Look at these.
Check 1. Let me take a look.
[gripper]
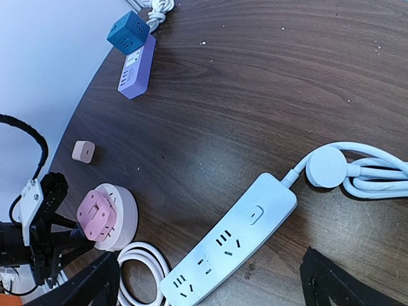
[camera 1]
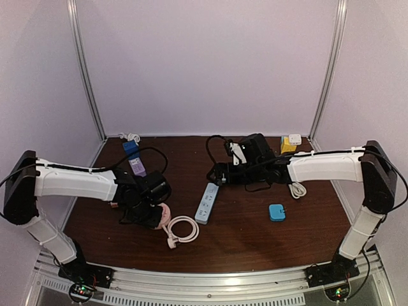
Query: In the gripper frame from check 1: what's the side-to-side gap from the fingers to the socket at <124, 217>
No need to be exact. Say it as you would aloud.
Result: eleven centimetres left
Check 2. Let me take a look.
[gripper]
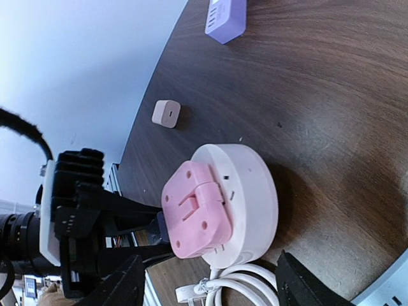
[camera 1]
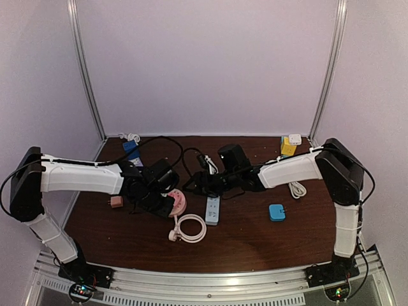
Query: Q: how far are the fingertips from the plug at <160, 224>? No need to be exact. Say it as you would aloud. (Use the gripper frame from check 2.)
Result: nine centimetres
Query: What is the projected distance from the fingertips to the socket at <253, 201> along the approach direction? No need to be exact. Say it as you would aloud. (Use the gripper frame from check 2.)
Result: four centimetres
